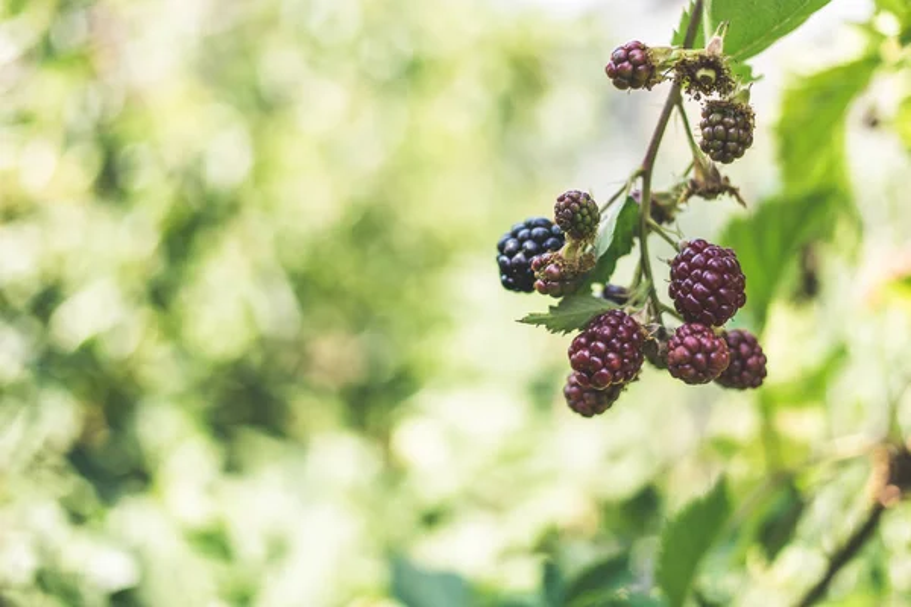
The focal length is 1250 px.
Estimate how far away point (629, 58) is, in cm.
25.4
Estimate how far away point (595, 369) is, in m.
0.264
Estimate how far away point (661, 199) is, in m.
0.293
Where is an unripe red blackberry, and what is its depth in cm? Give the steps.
Position in the image: (706, 283)
Opposite edges: (693, 240), (721, 323)
Apparent size = sqrt((721 - 693)^2 + (323 - 240)^2) = 88 px
Physical size ≈ 1.9 cm
Depth = focal length * physical size / apparent size = 1250 * 1.9 / 88 = 27.0 cm
